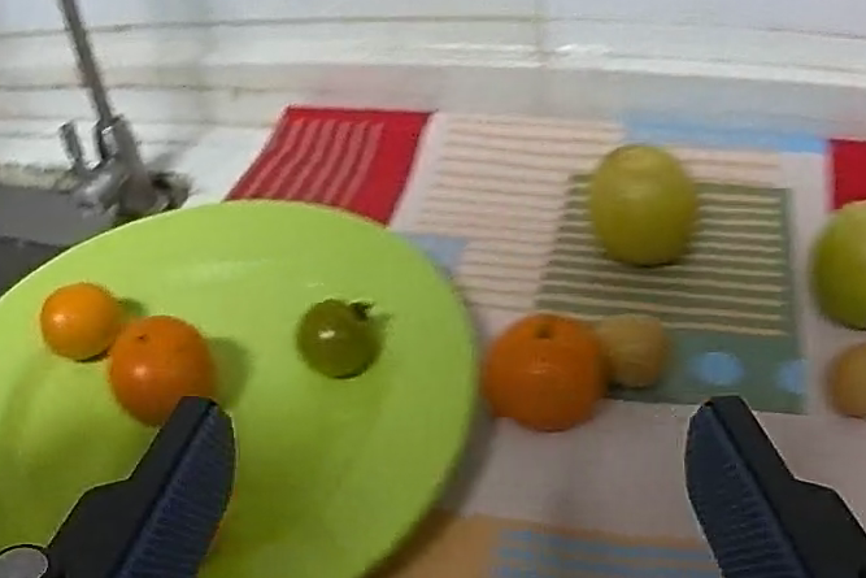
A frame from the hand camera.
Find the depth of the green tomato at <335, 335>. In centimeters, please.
28.1 centimeters
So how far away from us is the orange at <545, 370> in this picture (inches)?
9.9 inches
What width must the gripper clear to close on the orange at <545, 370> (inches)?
1.6 inches
